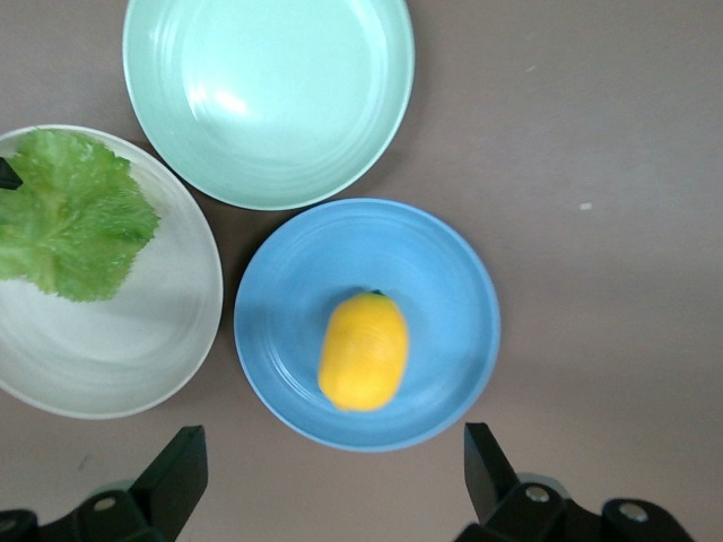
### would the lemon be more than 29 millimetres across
Yes

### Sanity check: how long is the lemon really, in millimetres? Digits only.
83

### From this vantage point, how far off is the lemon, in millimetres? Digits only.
295

